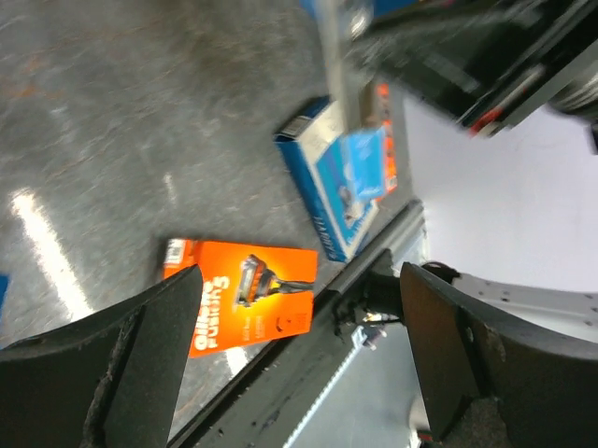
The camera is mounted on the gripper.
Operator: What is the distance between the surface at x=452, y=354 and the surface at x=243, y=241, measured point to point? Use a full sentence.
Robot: The estimated distance from the surface at x=243, y=241 to the surface at x=452, y=354 is 30.4 centimetres.
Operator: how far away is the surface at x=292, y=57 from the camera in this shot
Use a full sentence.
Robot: The surface at x=292, y=57 lies at roughly 42.9 centimetres from the camera.
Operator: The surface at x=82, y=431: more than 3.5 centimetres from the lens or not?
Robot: Yes
